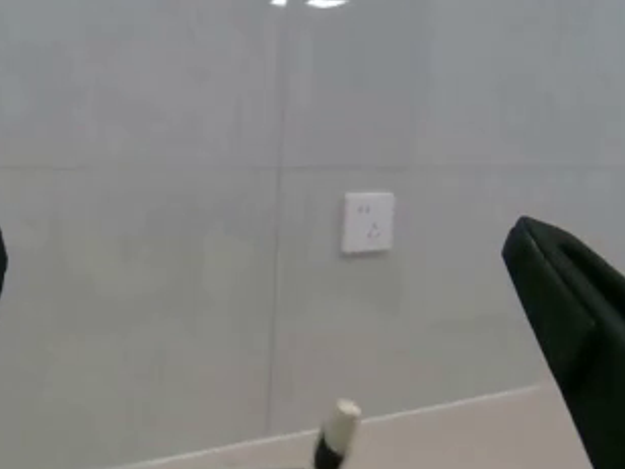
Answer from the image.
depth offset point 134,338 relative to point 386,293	-0.189 meters
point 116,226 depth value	0.723 meters
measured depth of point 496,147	0.991 meters
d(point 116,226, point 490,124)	0.545 meters
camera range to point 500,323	1.098 meters
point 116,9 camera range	0.675 meters
